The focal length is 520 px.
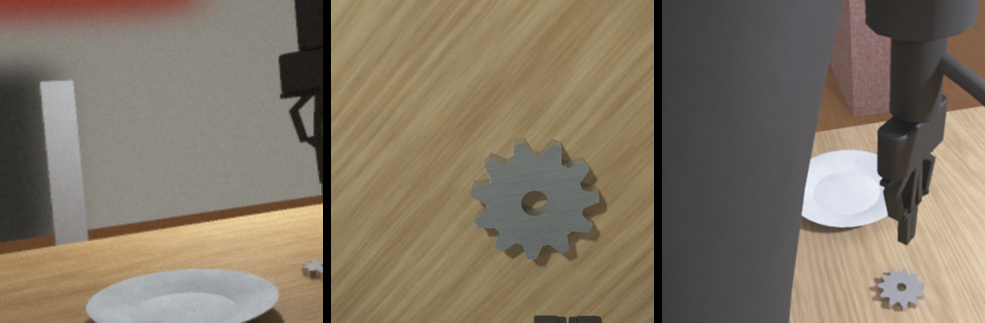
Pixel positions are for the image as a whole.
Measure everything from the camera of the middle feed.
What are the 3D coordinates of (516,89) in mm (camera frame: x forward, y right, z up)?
(215, 10, 30)

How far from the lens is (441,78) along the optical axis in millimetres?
216

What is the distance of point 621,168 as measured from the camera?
22.4 cm

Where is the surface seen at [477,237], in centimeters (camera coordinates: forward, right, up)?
(24.1, -0.7, -3.5)

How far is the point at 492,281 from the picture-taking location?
0.816ft

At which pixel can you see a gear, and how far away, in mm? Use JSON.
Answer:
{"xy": [535, 178], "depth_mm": 220}

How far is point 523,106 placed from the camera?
21.7 cm

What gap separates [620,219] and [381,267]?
4.49 inches

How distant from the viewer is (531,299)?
0.251m

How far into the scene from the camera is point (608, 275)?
0.799ft

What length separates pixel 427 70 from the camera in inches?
8.46

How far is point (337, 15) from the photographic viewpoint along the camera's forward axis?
210mm
